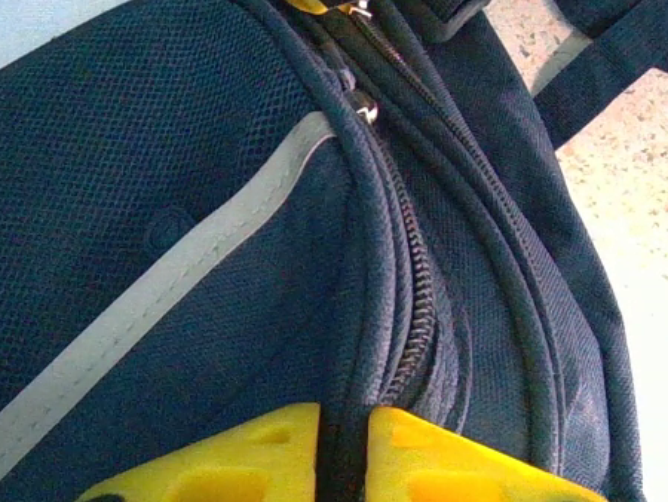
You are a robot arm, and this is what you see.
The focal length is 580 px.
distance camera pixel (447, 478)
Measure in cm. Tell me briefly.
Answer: In camera coordinates, pixel (447, 478) has a depth of 7.1 cm.
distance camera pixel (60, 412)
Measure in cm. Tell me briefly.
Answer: In camera coordinates, pixel (60, 412) has a depth of 12.8 cm.
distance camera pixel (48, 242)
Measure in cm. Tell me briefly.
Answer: In camera coordinates, pixel (48, 242) has a depth of 14.0 cm.
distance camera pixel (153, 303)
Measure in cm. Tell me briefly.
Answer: In camera coordinates, pixel (153, 303) has a depth of 12.7 cm.
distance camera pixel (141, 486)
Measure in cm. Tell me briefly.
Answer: In camera coordinates, pixel (141, 486) has a depth of 6.7 cm.
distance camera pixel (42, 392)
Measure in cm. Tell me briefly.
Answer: In camera coordinates, pixel (42, 392) has a depth of 12.9 cm.
